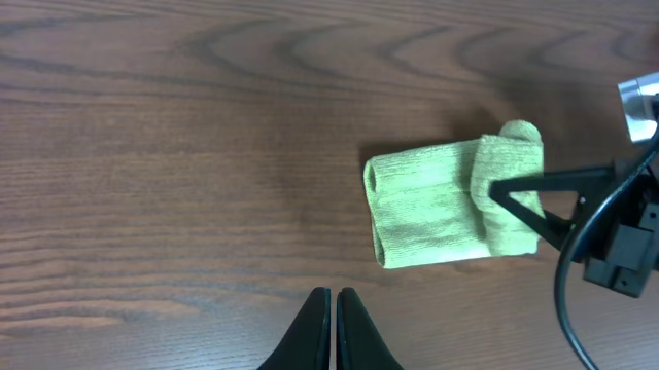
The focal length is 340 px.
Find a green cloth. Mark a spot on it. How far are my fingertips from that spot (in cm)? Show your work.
Where the fingertips would meet: pixel (328, 303), depth ≈ 9.5 cm
Green cloth: pixel (440, 222), depth ≈ 31.7 cm
Forward = object depth - fingertip depth = 31.7 - 9.5 = 22.2 cm
Right of the fingertips ≈ 10.4 cm
Down from the fingertips ≈ 0.1 cm
Distance = √(forward² + right² + down²) = √(22.2² + 10.4² + 0.1²) = 24.5 cm
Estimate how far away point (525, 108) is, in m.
0.393
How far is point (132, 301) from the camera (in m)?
0.273
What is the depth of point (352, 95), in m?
0.354
